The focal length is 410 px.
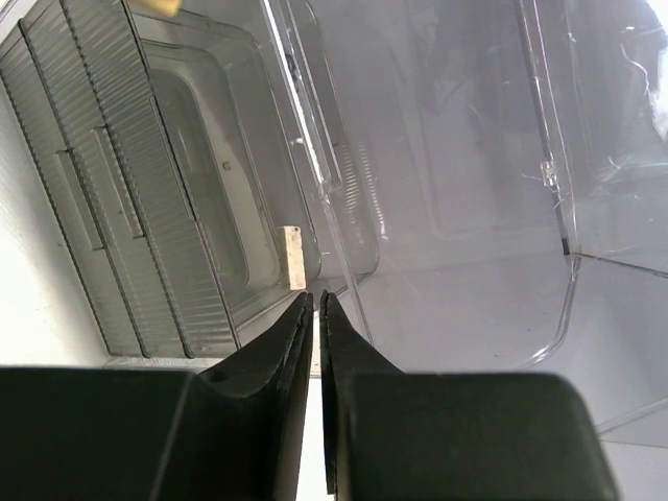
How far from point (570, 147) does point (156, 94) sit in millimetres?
259

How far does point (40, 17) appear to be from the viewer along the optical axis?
24.8 centimetres

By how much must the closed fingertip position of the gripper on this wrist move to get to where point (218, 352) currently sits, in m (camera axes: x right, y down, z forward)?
(-0.064, 0.042, 0.100)

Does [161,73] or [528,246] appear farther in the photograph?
[161,73]

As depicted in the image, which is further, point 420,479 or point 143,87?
point 143,87

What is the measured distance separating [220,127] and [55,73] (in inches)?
6.58

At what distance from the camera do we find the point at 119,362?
32.0cm

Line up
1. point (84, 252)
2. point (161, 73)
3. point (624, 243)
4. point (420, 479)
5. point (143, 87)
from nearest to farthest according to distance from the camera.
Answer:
point (420, 479) < point (143, 87) < point (624, 243) < point (84, 252) < point (161, 73)

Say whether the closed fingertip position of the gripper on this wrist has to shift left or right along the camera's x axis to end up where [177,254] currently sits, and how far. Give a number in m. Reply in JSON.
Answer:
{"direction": "left", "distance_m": 0.086}

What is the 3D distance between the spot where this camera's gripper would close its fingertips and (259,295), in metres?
0.270

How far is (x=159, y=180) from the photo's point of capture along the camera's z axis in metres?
0.232

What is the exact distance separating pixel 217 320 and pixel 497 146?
8.83 inches

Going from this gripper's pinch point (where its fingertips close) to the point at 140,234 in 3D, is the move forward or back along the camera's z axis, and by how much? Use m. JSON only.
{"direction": "forward", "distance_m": 0.105}

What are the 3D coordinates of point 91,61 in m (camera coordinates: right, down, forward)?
(-0.141, -0.113, 0.234)

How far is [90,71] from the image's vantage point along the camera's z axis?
0.237m

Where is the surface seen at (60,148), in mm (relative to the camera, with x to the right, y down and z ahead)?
(-188, -74, 277)

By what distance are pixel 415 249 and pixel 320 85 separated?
160mm

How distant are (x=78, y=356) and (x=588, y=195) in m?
0.385

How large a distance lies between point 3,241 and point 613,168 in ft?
1.359

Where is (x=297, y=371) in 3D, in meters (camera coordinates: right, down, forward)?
(-0.009, 0.027, 0.096)

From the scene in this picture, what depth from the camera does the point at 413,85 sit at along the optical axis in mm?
306

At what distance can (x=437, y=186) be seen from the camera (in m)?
0.322

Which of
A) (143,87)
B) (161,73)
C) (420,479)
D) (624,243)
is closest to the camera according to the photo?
(420,479)

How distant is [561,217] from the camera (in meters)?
0.282

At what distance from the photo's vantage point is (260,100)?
0.383 m

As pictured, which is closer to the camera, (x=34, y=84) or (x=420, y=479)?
(x=420, y=479)

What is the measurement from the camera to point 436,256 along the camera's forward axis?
1.121 ft
